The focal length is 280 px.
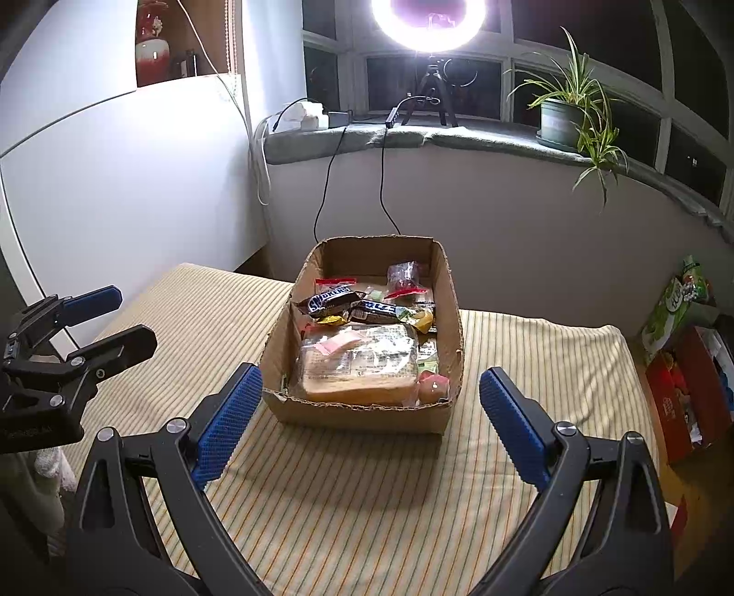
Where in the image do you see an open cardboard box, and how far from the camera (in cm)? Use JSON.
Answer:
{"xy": [367, 412], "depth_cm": 19.9}

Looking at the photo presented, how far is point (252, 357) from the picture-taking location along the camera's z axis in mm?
318

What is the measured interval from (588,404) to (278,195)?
2.584 ft

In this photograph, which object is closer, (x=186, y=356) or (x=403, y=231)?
(x=186, y=356)

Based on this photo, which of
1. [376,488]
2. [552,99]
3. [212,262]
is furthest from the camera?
[212,262]

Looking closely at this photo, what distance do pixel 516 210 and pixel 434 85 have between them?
0.359m

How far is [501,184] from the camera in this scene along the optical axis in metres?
0.516

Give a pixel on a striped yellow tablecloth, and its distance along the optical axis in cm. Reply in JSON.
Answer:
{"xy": [367, 494], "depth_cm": 19.0}

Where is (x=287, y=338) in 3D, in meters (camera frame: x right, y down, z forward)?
(-0.085, 0.051, 0.291)

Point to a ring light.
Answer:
(429, 18)

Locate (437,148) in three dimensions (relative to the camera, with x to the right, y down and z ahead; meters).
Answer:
(0.143, -0.290, 0.520)

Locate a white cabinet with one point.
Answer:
[114, 183]

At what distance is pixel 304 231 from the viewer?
0.751m

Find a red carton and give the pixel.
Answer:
(688, 394)

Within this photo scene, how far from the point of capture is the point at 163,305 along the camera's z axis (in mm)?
404

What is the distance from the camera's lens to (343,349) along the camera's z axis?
0.858 ft

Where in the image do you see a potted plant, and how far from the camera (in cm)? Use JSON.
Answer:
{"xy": [564, 114], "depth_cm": 40.3}

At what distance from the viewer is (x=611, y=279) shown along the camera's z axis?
20.32 inches

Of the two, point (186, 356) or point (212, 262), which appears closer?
point (186, 356)

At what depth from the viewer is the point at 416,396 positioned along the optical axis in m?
0.234

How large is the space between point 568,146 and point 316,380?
639mm

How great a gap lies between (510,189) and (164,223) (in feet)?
2.411

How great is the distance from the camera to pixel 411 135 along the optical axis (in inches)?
20.51
